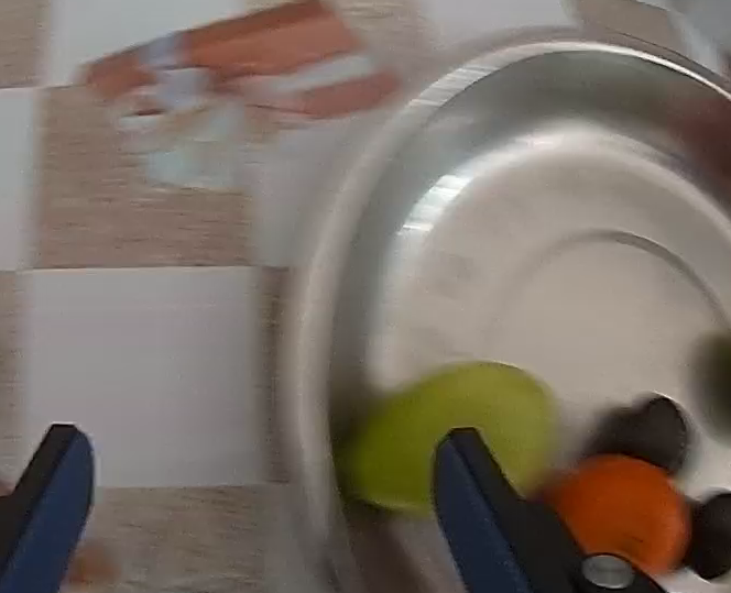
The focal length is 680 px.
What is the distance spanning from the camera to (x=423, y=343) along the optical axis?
0.633 ft

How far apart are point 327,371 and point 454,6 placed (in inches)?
5.93

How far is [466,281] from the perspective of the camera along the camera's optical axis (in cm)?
20.2

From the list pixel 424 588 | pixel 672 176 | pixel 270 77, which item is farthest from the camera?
pixel 672 176

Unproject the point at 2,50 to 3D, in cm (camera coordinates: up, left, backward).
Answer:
(8.0, 11.6, -18.6)

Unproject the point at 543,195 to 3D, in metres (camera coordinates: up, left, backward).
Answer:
(0.033, -0.060, -0.218)

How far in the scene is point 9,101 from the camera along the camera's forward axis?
0.599 feet

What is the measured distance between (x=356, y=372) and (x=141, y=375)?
0.06 meters

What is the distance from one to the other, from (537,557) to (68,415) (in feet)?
0.43

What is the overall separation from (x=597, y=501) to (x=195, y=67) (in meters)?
0.17

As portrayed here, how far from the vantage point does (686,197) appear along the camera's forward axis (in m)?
0.23

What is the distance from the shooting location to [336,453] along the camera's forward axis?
0.514 feet

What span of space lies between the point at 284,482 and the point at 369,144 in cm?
9.1

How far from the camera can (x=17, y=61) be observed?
0.611 ft

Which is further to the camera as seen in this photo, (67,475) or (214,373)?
(214,373)

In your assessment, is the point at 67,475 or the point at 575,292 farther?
the point at 575,292

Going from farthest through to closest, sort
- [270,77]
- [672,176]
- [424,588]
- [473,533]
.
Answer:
[672,176] > [270,77] > [424,588] > [473,533]

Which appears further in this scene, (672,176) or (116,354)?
(672,176)

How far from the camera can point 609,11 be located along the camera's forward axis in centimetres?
25.7

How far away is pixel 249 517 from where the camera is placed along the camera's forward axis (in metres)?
0.17

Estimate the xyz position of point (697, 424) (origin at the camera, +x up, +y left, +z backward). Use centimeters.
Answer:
(-4.4, -11.6, -21.2)

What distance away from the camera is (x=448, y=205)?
205 mm

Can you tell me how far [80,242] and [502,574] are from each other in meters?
0.15
